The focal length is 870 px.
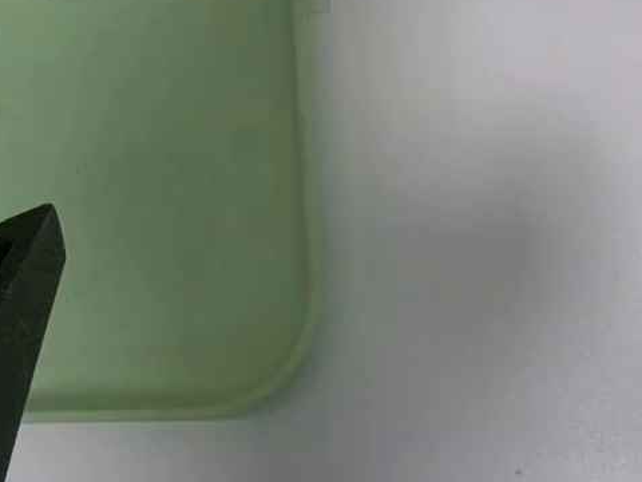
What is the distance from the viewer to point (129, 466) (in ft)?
0.830

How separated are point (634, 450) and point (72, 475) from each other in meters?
0.160

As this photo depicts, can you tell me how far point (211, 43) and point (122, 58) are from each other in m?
0.028

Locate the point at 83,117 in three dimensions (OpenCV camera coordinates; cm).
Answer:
(-7.0, -3.7, 25.9)

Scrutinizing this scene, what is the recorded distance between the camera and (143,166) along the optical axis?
254mm

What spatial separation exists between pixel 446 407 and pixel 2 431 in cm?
15.4

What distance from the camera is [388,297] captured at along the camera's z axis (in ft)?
0.777

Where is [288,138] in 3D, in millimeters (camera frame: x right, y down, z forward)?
(-9, -28, 243)

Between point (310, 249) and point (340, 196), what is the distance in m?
0.017

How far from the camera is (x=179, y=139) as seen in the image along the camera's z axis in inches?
9.89

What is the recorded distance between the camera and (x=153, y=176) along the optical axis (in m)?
0.253

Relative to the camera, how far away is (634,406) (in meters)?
0.221

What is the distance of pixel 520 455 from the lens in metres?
0.227

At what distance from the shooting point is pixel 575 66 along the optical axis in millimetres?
228

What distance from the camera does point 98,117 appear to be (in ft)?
0.846

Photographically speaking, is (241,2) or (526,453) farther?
(241,2)

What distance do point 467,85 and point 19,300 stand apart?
0.522ft

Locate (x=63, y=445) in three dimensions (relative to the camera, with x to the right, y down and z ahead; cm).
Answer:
(-7.7, 6.1, 25.8)
